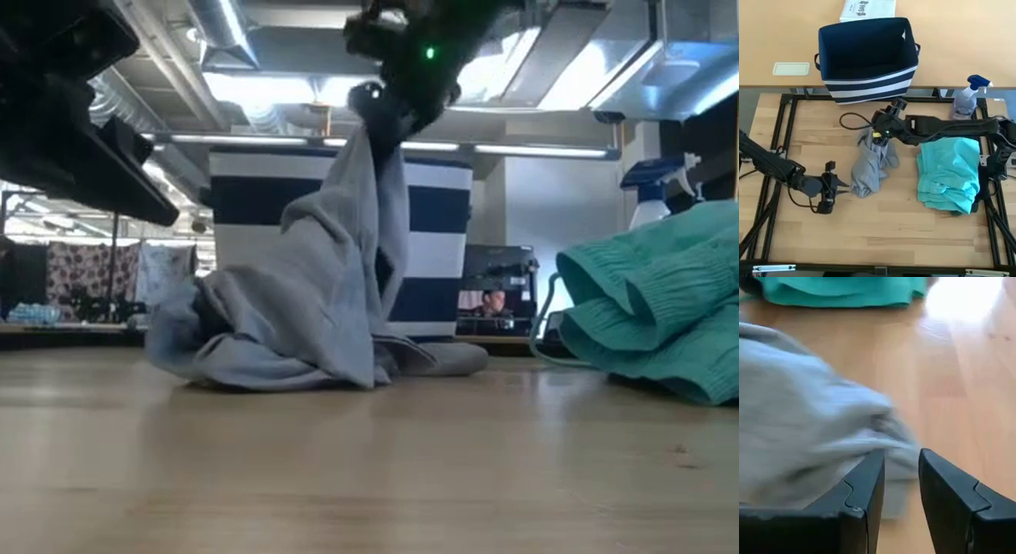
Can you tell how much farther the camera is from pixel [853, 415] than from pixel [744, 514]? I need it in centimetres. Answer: 14.1 centimetres.
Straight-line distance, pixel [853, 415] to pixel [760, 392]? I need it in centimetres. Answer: 6.4 centimetres.
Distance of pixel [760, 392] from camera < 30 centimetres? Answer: Yep.
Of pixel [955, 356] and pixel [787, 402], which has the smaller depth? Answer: Pixel [787, 402].
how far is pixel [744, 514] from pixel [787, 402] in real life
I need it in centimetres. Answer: 13.7 centimetres.
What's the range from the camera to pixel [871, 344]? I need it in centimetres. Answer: 30.1 centimetres.
